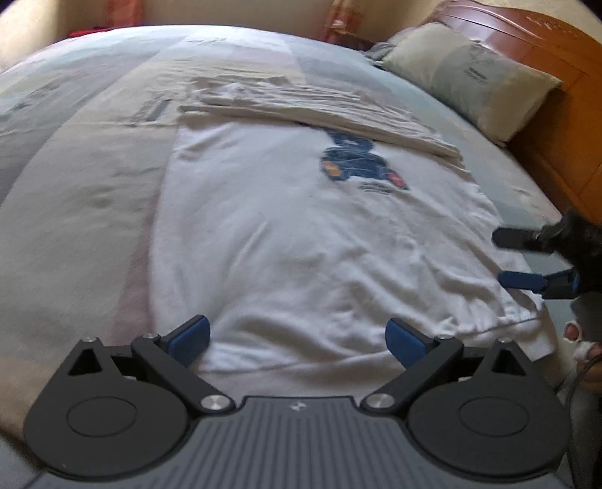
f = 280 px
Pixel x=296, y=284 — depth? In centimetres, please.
18.2cm.

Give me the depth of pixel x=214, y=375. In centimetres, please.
13.4cm.

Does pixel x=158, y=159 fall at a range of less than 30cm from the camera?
Yes.

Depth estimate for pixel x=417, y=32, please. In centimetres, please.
85.0cm.

